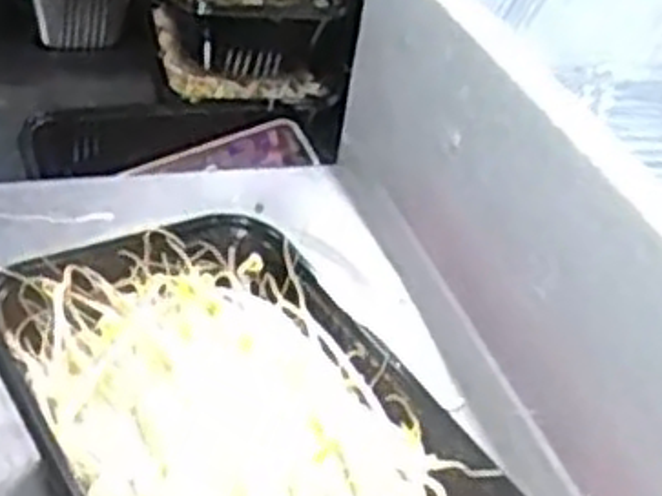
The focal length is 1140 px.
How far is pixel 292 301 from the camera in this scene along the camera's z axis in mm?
408

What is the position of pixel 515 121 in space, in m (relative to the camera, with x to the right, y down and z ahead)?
(0.082, -0.058, 0.526)

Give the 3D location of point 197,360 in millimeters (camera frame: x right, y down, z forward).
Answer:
(-43, 36, 375)

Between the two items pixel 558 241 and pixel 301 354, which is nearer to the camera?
pixel 301 354

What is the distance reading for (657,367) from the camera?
18.32 inches

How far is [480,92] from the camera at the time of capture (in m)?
0.553

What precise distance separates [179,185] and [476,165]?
5.81 inches

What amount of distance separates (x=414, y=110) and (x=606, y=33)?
174 millimetres

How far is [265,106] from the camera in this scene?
0.749 m

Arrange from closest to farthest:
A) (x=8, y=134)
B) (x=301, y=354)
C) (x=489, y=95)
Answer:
(x=301, y=354) → (x=489, y=95) → (x=8, y=134)

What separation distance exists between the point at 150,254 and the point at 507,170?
0.652 ft

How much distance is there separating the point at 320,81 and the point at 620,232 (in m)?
0.373

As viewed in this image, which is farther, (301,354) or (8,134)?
(8,134)

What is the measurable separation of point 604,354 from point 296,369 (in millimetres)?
180

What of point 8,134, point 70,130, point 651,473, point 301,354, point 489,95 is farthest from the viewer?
point 8,134

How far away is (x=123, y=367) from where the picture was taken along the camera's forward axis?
376 mm

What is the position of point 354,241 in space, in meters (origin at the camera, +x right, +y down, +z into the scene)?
(0.011, -0.004, 0.568)

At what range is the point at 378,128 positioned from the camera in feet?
2.237

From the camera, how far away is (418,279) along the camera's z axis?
1.795ft

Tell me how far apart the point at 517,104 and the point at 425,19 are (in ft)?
0.343

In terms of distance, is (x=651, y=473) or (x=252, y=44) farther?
(x=252, y=44)

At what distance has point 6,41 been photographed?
0.882 metres

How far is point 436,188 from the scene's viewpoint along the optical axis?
2.034ft
